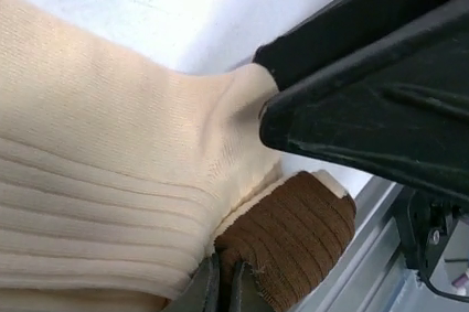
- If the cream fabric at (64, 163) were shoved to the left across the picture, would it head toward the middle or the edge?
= the edge
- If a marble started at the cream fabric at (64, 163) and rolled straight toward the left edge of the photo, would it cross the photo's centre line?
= no
